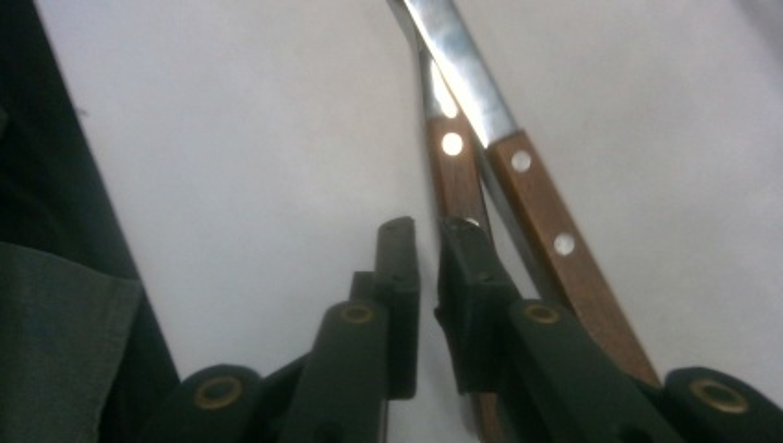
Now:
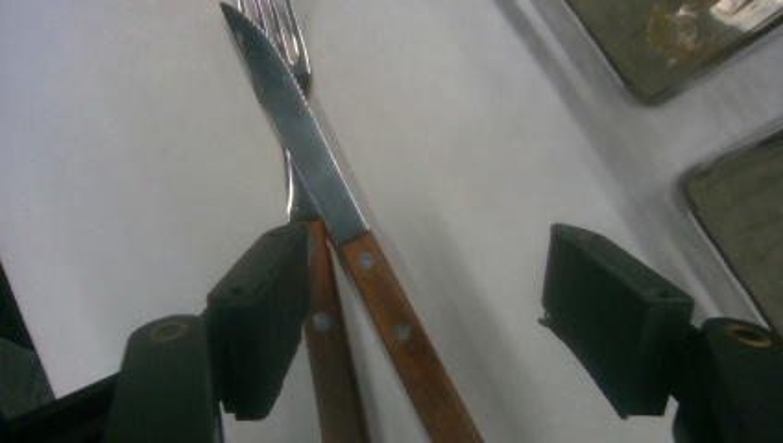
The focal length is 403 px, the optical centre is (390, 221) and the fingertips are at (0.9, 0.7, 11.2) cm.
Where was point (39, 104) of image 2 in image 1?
out of view
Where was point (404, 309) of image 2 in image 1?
[567, 216]
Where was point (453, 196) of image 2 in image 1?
[610, 103]
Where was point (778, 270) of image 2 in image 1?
out of view
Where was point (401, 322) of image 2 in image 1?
[564, 231]
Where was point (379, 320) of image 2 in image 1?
[538, 227]
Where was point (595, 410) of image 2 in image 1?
out of view
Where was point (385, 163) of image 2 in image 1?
[531, 63]
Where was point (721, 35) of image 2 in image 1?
out of view
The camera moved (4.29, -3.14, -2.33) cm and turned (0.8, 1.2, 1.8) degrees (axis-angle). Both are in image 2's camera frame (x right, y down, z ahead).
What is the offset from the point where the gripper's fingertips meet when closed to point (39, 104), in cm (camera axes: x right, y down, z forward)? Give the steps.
Match in image 1: out of view, so can't triangulate
Depth ≈ 16.3 cm
Right of the camera ≈ -14.4 cm
Down from the camera ≈ -4.8 cm
Offset = (right, down, depth) - fingertips = (-14.4, -4.8, 16.3) - (0.9, 0.7, 11.2) = (-15.3, -5.5, 5.1) cm
Between the fingers? no
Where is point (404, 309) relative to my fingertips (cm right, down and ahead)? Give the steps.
Match in image 1: (567, 216)
Lens distortion: small
With the camera's turn undone = (567, 216) rotated by (-0.8, -1.2, -1.8) degrees = (557, 216)
Disparity in x = 557 - 404 = 153 px
Pixels from centre = 557 - 390 = 167 px
Depth = (focal length · move right - pixels from centre · move ahead) / disparity = (403 · 4.29 - 167 · (-2.33)) / 153 = (1728.87 - (-389.11)) / 153 = 2117.98 / 153 = 13.8 cm
Right of the camera = (x - centre x) · depth / focal length = (404 - 390) · 13.8 / 403 = 0.5 cm
Down from the camera = (y - centre y) · depth / focal length = (309 - 221) · 13.8 / 403 = 3.0 cm
Offset = (right, down, depth) - fingertips = (0.5, 3.0, 13.8) - (0.9, 0.7, 11.2) = (-0.4, 2.3, 2.6) cm
Between the fingers? no
